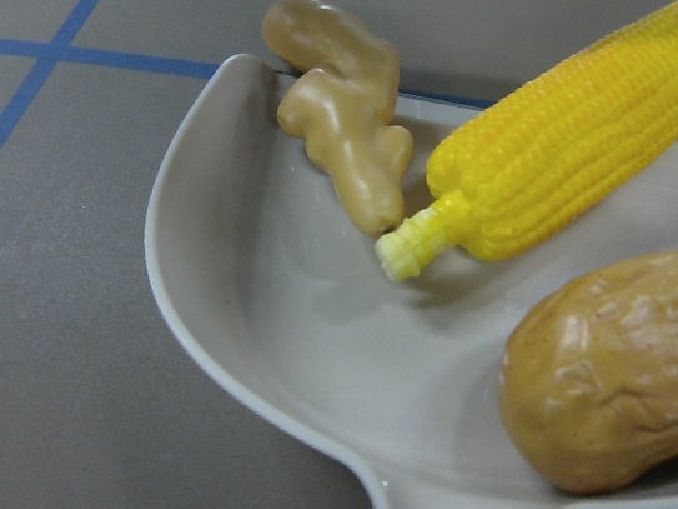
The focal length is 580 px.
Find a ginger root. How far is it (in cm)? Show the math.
Location: (340, 103)
Edges: (280, 124), (395, 103)
Size in the image = √((395 - 280)² + (124 - 103)²) = 117 px
Real size ≈ 4.8 cm
Distance = focal length × real size / size in the image = 580 × 4.8 / 117 = 23.8 cm
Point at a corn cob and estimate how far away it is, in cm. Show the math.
Location: (545, 153)
Edges: (546, 71), (620, 185)
Size in the image = √((620 - 546)² + (185 - 71)²) = 136 px
Real size ≈ 5.0 cm
Distance = focal length × real size / size in the image = 580 × 5.0 / 136 = 21.3 cm
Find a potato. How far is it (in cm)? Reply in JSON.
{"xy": [658, 353], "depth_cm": 15.1}
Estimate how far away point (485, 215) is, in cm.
19.5
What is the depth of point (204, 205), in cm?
22.3
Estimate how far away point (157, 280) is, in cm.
18.7
